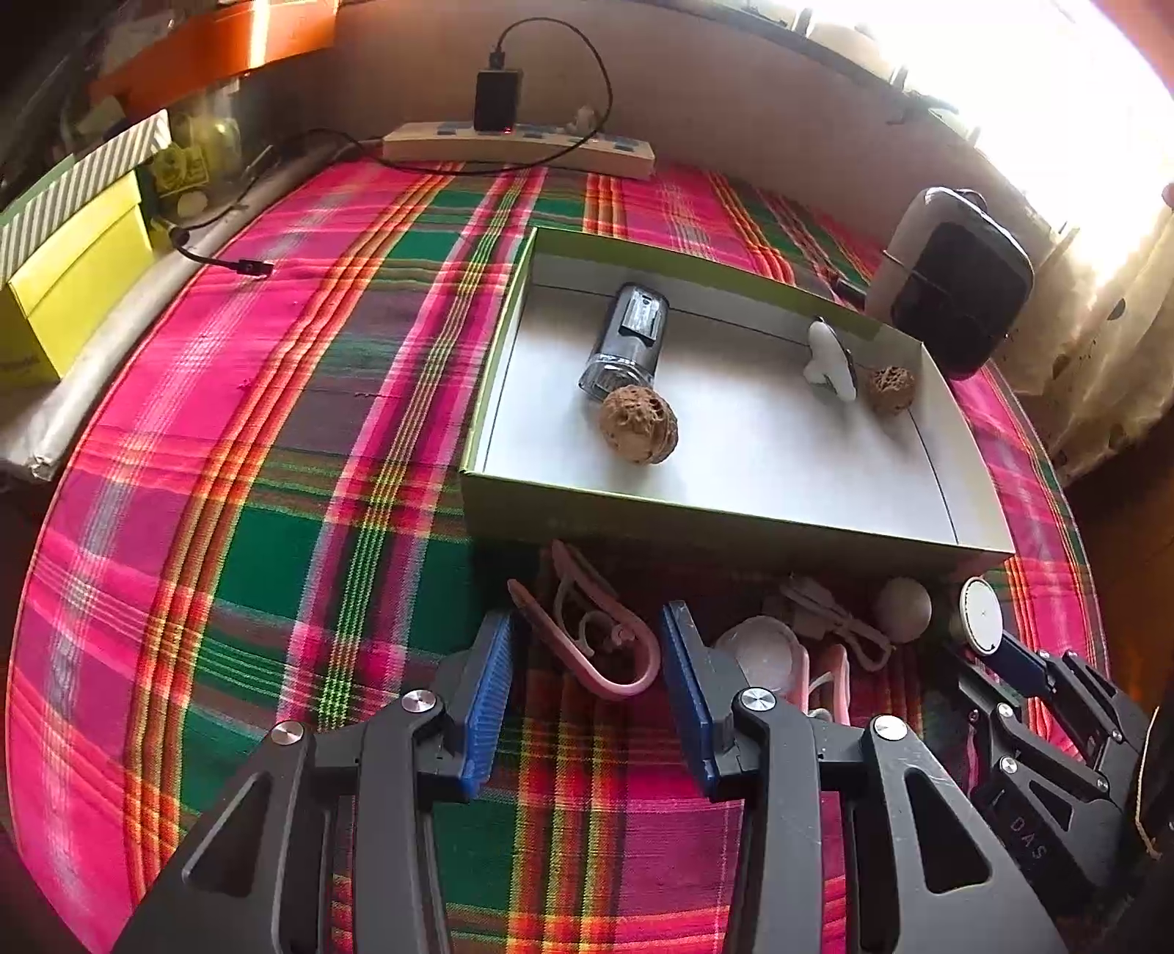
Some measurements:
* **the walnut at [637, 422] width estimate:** 2.8cm
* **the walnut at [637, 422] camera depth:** 14.6cm
